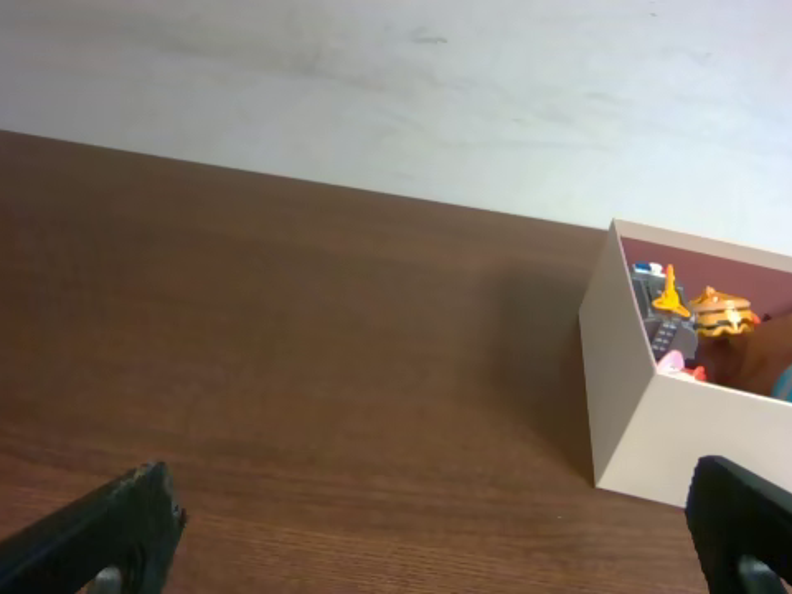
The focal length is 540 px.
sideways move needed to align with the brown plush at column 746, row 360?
The lateral move that lines the hand up with the brown plush at column 746, row 360 is 208 mm to the right.

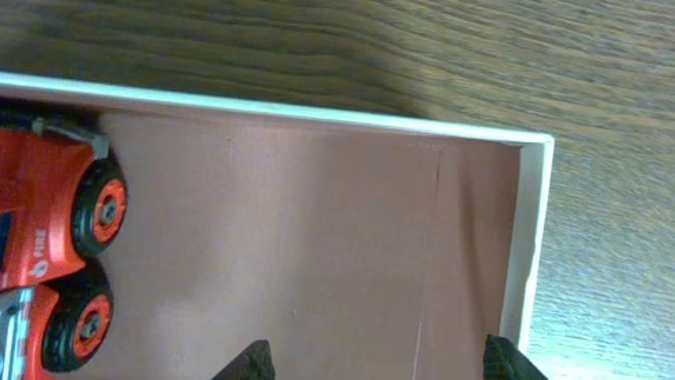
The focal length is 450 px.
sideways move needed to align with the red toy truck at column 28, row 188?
The lateral move that lines the hand up with the red toy truck at column 28, row 188 is 97 mm to the left.

